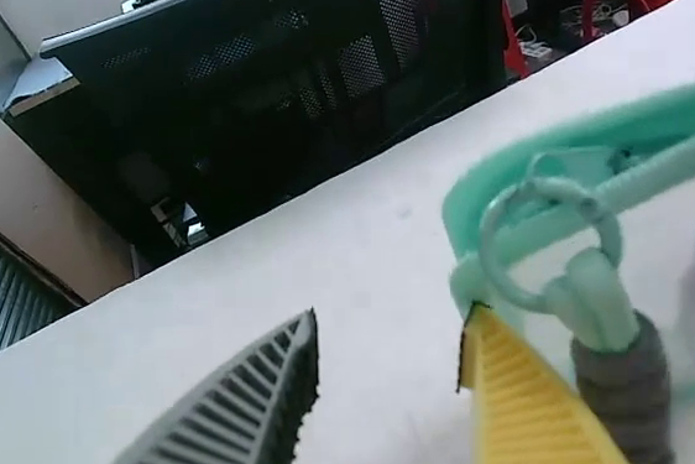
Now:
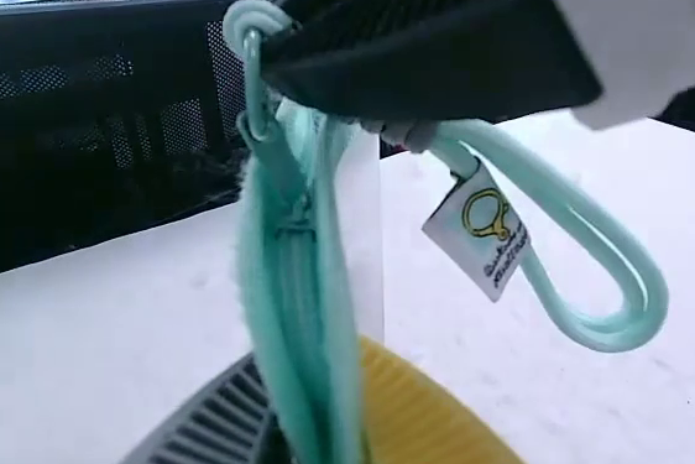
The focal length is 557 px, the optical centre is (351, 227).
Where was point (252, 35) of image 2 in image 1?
moved
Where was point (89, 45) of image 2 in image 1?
[266, 7]
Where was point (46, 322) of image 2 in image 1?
[279, 265]
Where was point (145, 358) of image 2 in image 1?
[366, 288]
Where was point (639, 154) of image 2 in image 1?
out of view
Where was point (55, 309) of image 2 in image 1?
[284, 254]
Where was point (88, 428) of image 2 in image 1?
[330, 353]
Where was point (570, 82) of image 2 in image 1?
moved
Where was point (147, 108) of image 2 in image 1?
[326, 54]
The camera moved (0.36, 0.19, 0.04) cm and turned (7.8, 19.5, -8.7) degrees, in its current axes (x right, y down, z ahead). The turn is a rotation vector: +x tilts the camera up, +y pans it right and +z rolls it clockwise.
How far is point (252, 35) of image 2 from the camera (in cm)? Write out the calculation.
In image 1: it moved, so can't triangulate
Depth ~ 13.2 cm
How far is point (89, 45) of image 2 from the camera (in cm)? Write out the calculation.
In image 1: (266, 7)
Lens distortion: small
Without the rotation = (266, 7) rotated by (-7.8, -19.5, 8.7) degrees = (96, 47)
Shift in x = 96 - 89 = 7 px, too small to triangulate
Depth ~ 47.0 cm
